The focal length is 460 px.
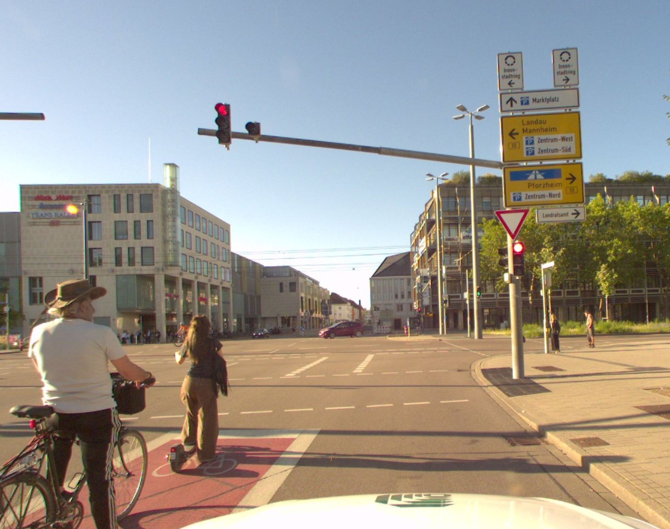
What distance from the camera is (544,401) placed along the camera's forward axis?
7424 millimetres

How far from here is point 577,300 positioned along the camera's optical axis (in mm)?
62526

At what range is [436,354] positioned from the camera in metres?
18.5

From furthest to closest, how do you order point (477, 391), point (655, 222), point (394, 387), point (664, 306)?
point (664, 306), point (655, 222), point (394, 387), point (477, 391)

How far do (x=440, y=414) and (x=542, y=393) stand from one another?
2.39 m

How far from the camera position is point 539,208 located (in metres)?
10.7

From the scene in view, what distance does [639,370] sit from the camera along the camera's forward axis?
33.0ft

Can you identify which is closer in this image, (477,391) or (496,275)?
(477,391)

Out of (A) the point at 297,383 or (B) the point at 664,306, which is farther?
(B) the point at 664,306

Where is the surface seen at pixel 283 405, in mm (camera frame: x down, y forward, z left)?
(2505, 8342, 878)

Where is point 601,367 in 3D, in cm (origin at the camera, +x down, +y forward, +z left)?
(269, 1139, -719)

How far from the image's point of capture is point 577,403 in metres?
6.89

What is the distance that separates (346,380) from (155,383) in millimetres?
8182

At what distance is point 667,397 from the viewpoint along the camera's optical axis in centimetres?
668

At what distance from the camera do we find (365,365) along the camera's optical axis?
15.2 meters

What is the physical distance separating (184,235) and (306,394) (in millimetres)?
68855

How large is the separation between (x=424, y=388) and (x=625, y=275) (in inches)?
2073

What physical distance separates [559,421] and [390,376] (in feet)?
21.0

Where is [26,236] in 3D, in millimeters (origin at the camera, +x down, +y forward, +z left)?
(-3120, 68117, 39138)

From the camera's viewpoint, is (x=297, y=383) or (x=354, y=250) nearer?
(x=297, y=383)

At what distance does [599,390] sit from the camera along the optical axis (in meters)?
7.87

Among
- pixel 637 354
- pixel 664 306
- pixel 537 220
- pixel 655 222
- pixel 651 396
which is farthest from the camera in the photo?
pixel 664 306

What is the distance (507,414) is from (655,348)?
1374cm
